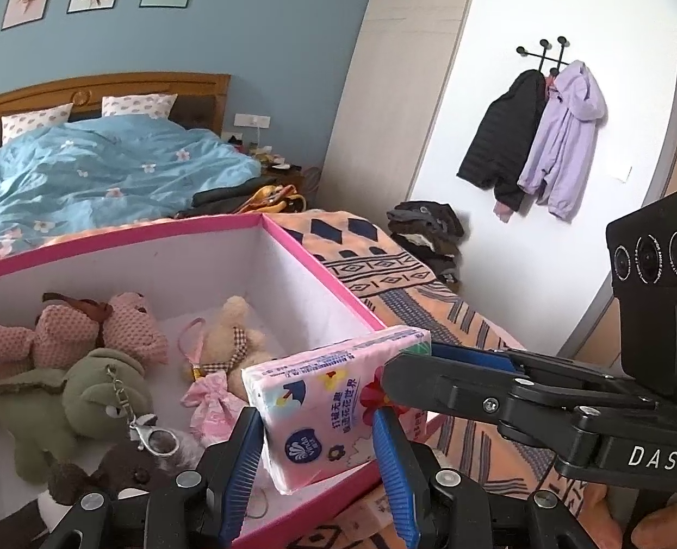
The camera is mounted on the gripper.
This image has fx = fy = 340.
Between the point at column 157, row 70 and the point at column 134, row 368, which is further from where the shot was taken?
The point at column 157, row 70

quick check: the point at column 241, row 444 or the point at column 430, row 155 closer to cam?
The point at column 241, row 444

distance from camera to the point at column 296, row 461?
Roughly 0.107 metres

